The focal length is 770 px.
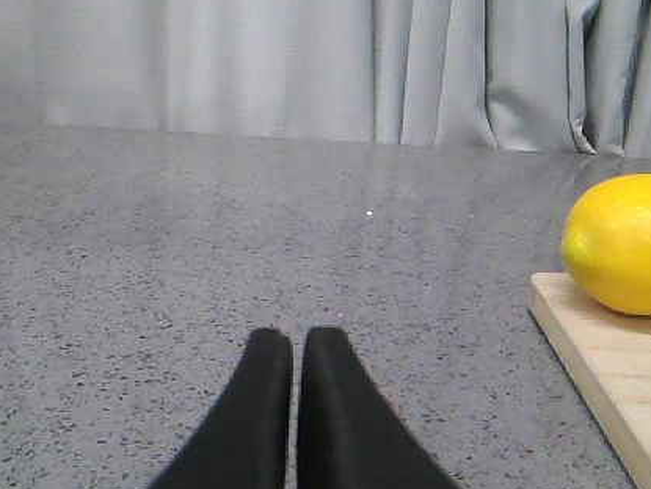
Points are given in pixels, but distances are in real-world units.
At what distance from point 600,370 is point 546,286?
0.078m

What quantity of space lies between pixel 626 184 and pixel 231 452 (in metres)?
0.324

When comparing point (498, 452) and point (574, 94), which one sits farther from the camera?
point (574, 94)

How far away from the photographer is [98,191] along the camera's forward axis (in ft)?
1.794

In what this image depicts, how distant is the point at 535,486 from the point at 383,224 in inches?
10.21

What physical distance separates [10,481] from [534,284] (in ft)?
0.843

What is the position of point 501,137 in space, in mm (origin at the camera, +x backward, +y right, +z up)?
(-741, 168, 103)

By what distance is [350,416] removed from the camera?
0.292 feet

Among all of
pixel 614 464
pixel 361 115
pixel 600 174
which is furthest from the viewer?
pixel 361 115

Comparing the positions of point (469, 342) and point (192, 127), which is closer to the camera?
point (469, 342)

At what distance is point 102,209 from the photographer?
0.514 metres

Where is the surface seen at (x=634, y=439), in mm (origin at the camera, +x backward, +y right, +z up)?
(-286, 108, -67)

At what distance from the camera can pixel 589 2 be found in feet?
2.169

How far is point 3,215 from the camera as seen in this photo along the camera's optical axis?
0.494m

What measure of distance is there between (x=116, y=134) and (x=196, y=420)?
1.484ft

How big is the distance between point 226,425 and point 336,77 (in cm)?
64.6

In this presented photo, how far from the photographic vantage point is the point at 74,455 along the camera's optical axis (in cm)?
28.3

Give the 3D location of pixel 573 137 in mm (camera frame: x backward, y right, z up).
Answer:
(-728, 232, 101)

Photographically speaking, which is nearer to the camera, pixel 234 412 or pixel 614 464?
pixel 234 412

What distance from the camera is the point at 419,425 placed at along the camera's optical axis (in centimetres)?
31.3

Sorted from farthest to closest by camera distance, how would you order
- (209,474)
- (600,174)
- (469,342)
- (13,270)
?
(600,174) > (13,270) > (469,342) > (209,474)

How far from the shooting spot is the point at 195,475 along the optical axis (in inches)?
3.02

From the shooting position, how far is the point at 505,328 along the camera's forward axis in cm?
39.5
